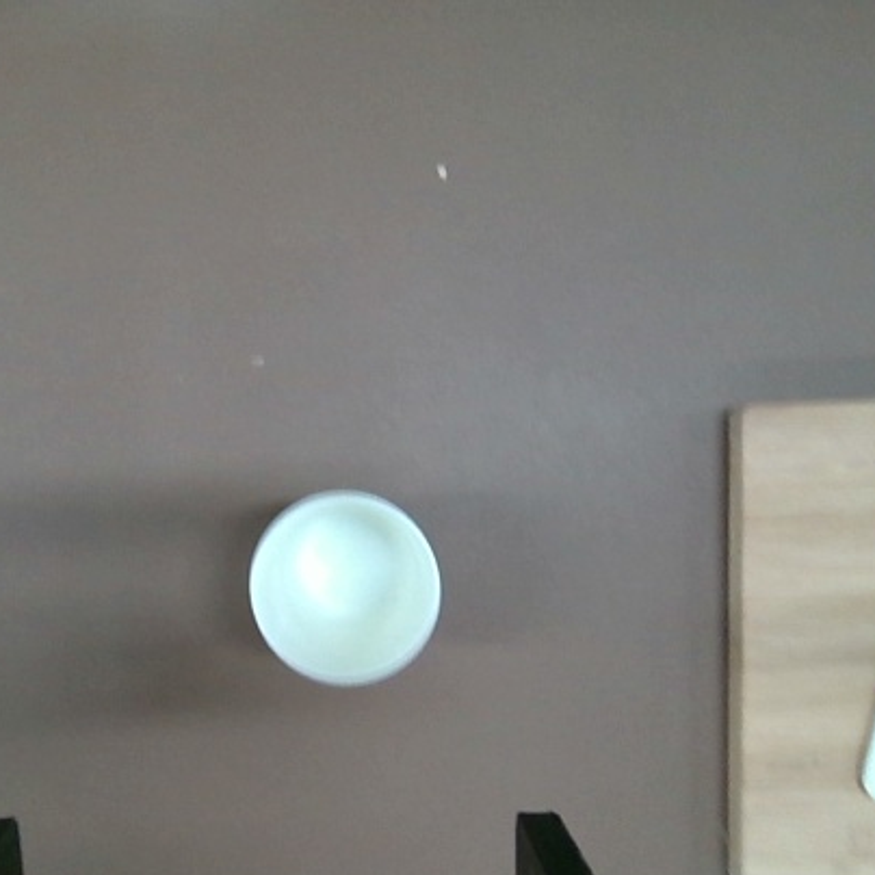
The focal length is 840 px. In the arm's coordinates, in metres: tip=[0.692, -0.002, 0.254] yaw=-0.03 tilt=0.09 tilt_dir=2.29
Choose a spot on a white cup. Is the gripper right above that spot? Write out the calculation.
White cup: at (369, 618)
Where the gripper would land: (322, 639)
Error right in the image: about 0.020 m
Error up in the image: about 0.008 m
Image right, in the arm's axes = (cos(yaw), sin(yaw)) = (cos(-0.03), sin(-0.03)) = (1.000, -0.030)
Image up, in the arm's axes = (-sin(yaw), cos(yaw)) = (0.030, 1.000)
Move = error right * image right + error up * image up = 0.020 * (1.000, -0.030) + 0.008 * (0.030, 1.000) = (0.020, 0.007) m
Goal = tip + move = (0.692, -0.002) + (0.020, 0.007) = (0.712, 0.005) m
Distance to move = sqrt(0.020^2 + 0.007^2) = 0.021 m
Lined up (within 0.02 m)? 0.021 >= 0.02, so no
